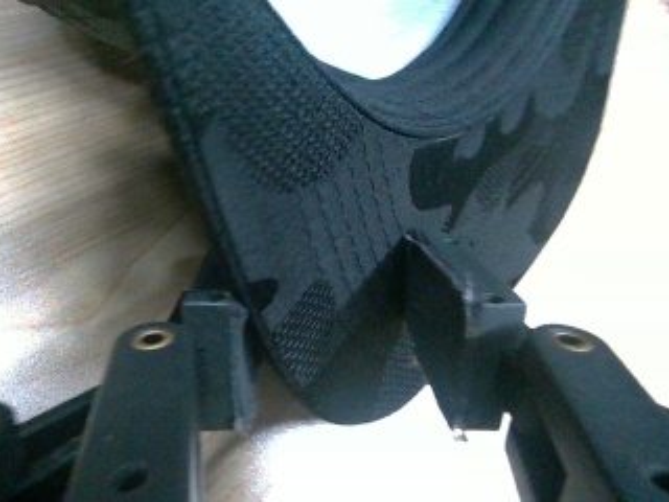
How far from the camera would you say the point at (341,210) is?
0.089 meters
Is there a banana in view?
No, there isn't.
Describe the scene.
A two-fingered gripper reaches toward a dark fabric item with a patchy, textured pattern and rows of stitching. The item curves around a bright opening at the top. Beneath it is a light wood-grain surface, and the right side of the view is very bright.
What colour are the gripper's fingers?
Black or dark grey.
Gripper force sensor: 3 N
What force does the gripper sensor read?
3 N
